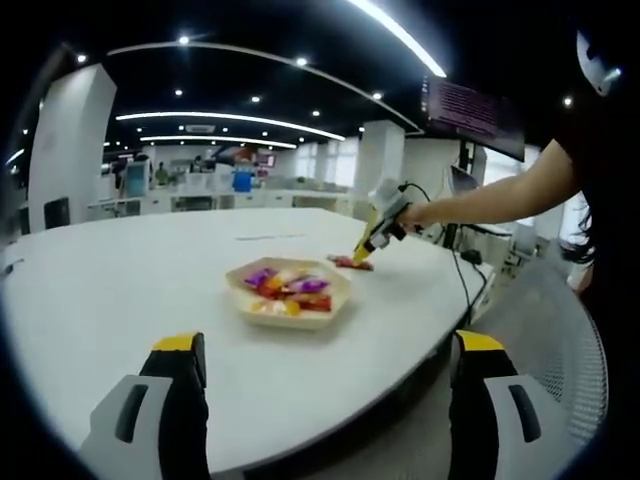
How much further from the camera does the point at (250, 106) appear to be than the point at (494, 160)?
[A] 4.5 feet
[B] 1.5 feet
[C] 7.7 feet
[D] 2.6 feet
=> D
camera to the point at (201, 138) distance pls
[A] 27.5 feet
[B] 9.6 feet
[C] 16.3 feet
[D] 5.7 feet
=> C
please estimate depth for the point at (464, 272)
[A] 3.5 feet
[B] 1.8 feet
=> B
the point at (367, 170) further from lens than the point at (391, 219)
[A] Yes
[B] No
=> A
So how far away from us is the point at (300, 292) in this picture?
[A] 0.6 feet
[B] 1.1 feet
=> B
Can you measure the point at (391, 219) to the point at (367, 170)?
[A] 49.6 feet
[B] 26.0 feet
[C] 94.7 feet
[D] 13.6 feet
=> D
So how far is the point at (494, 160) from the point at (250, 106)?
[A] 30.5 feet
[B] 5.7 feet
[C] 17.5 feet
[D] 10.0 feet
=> C
